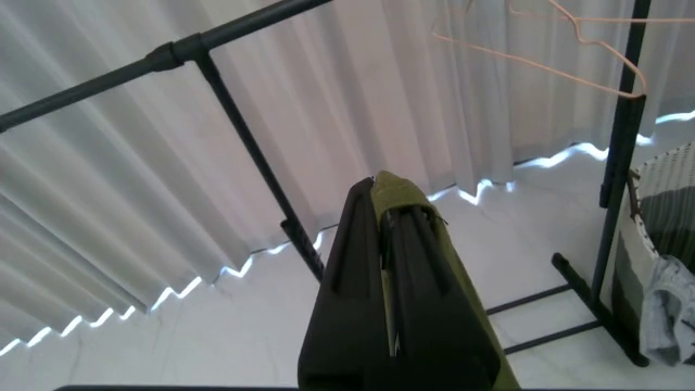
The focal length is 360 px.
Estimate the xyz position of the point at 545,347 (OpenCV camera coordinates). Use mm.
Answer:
(610, 463, 1079)

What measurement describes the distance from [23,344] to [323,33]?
222.4cm

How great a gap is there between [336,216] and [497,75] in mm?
916

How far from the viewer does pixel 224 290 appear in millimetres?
1695

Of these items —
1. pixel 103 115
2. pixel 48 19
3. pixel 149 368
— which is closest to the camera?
pixel 48 19

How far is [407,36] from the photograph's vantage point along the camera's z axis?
121.8 centimetres

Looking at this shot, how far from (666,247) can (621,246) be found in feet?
1.171

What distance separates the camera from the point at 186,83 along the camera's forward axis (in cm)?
120.3

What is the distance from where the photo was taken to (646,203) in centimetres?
101.5

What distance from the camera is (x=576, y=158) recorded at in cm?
158.0

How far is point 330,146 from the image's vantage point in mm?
1458

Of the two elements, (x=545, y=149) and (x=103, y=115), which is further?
(x=545, y=149)

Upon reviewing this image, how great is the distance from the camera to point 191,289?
1766 millimetres

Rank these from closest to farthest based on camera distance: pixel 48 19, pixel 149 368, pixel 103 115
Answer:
pixel 48 19 → pixel 103 115 → pixel 149 368

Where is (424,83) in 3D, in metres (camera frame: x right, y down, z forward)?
(0.293, -0.434, 1.342)

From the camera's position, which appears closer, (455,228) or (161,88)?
(161,88)

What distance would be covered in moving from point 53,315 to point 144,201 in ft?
3.078

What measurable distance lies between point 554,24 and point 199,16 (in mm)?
1205

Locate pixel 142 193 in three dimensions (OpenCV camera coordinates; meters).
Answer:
(-0.838, -0.012, 1.435)

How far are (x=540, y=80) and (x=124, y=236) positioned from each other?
6.057 feet

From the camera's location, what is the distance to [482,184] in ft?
5.345

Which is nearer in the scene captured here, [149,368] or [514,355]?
[514,355]

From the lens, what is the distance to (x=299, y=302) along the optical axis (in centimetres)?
151.4
